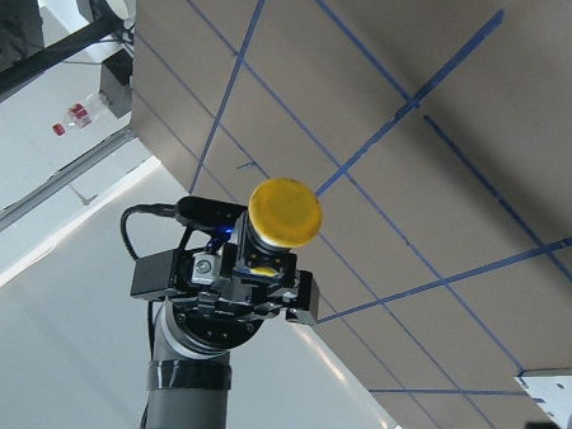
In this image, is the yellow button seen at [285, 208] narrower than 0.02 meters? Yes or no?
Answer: no
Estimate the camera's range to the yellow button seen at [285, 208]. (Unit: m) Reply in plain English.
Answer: That's 0.317 meters.
